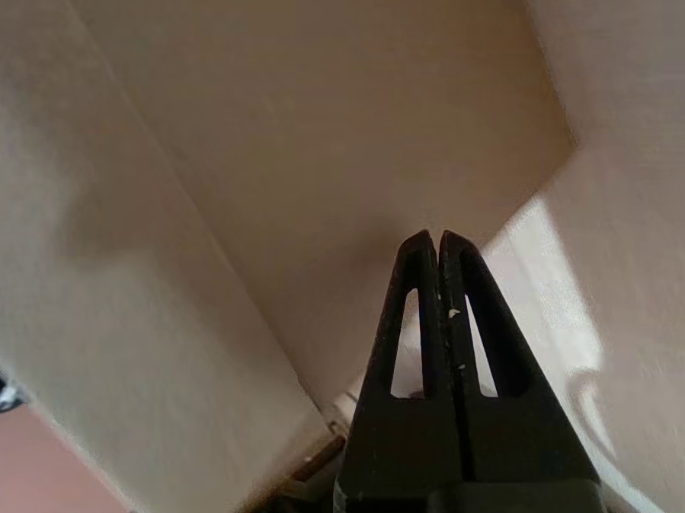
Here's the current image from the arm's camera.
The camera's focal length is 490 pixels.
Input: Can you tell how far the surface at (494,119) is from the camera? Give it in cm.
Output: Its depth is about 14.0 cm.
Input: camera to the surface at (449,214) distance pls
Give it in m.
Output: The camera is 0.140 m from the surface at (449,214).
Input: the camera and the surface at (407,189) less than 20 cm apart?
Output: yes
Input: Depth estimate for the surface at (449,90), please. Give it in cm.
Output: Close to 13.2 cm.
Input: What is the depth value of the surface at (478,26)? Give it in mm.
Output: Maybe 131 mm.
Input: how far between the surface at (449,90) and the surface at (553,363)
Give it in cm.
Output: Close to 21.1 cm.
